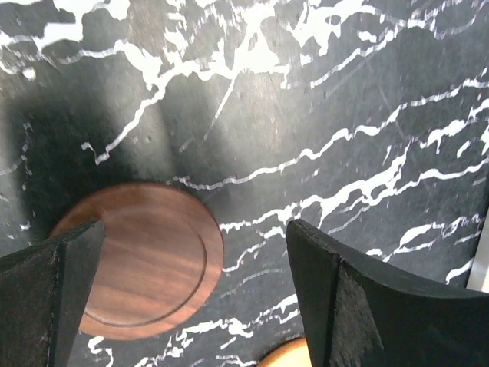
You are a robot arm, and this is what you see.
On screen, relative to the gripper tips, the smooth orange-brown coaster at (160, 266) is lower.
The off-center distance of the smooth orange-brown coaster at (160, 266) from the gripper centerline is 1.8 cm to the left.
